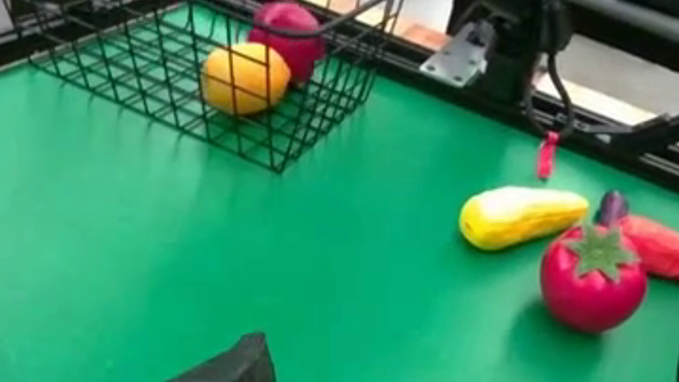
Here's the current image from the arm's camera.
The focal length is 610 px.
Prompt: i need the depth for the point at [263, 156]
(in mm) Roughly is fine.
Response: 493mm

Prompt: How far does the camera sit from the point at [250, 233] in mm? Roughly is fine.
Response: 416mm

Prompt: What's the camera's distance to the point at [515, 199] in mm? Roughly is fine.
Response: 440mm

Prompt: What's the straight distance from the point at [250, 233] over to the point at [116, 278] in mm? Roughly is fine.
Response: 87mm

Prompt: Is the point at [494, 328] set back farther from the camera than the point at [579, 182]? Write 1 for yes and 0 for no.
Response: 0

Prompt: The point at [116, 278]: more than 300mm from the lens or not? Write 1 for yes and 0 for no.
Response: 1

Prompt: Does the point at [598, 161] sit beyond the 1000mm mark from the camera? Write 1 for yes and 0 for no.
Response: 0

